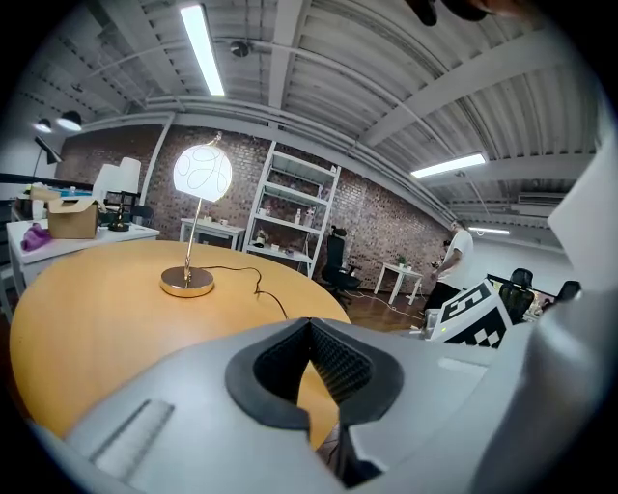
Input: What depth would a depth sensor at the camera report for point [411, 229]? Report lengths in feet.
Output: 10.6 feet
Input: Given point [276, 182] and point [383, 274], return the one closer to the camera.
Output: point [276, 182]
Input: What depth does the camera see point [223, 211] at? Report lengths in feet.
Output: 7.2 feet
Input: Depth to point [228, 236], please. Report lengths in feet.
Output: 6.0 feet
Input: Is the separation between point [237, 155] and the camera under 4 feet? True or false?
Output: false
